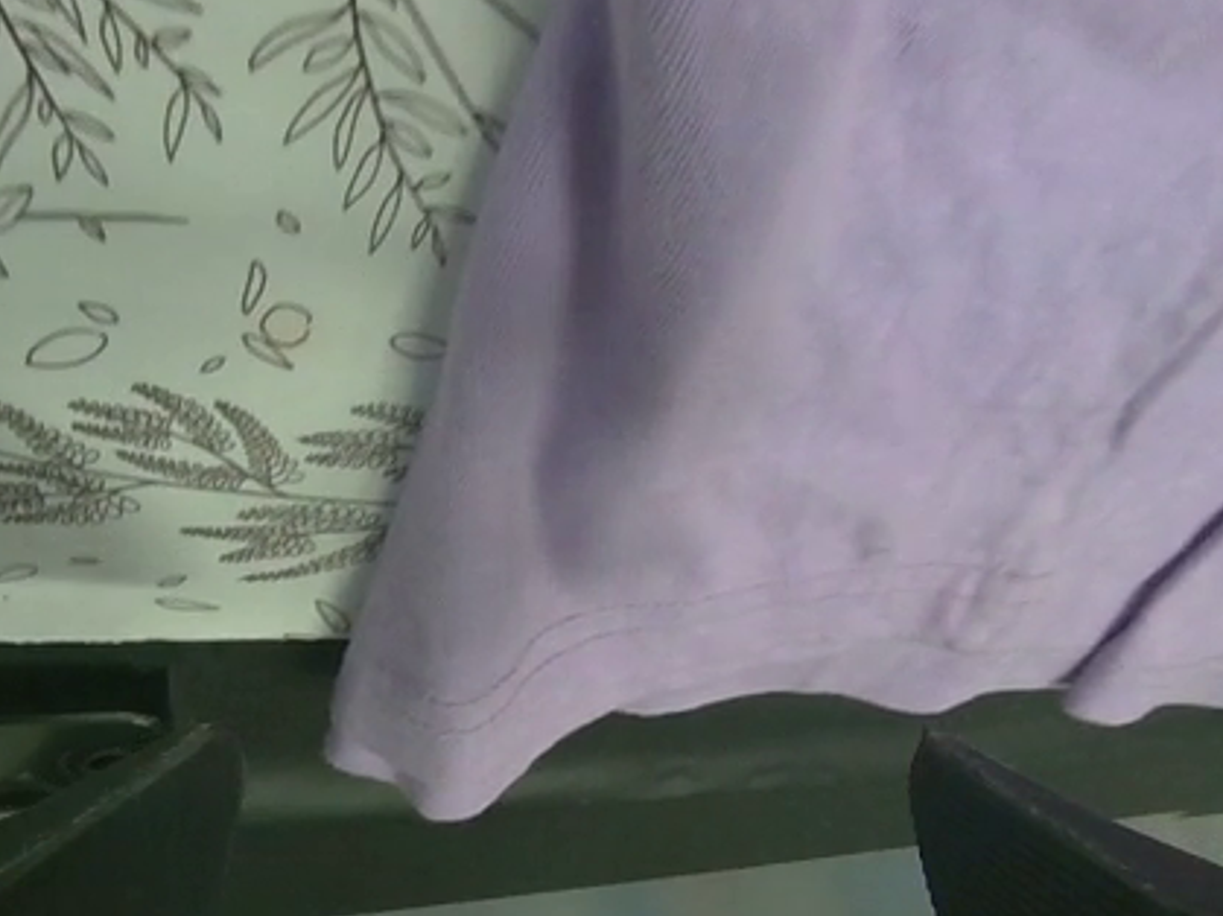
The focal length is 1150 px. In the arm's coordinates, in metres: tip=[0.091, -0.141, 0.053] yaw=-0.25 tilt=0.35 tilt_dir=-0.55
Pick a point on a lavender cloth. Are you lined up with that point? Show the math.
Lavender cloth: at (932, 249)
Spot straight below the gripper: (484, 540)
Offset right in the image ~ 0.064 m
Offset up in the image ~ 0.038 m
Image right, in the arm's axes = (cos(yaw), sin(yaw)) = (cos(-0.25), sin(-0.25)) = (0.969, -0.247)
Image up, in the arm's axes = (-sin(yaw), cos(yaw)) = (0.247, 0.969)
Move = offset right * image right + offset up * image up = 0.064 * (0.969, -0.247) + 0.038 * (0.247, 0.969) = (0.071, 0.021) m
Target = tip + move = (0.091, -0.141) + (0.071, 0.021) = (0.162, -0.120) m
Distance to move = sqrt(0.071**2 + 0.021**2) = 0.074 m
Lined up (within 0.02 m)? 0.074 >= 0.02, so no
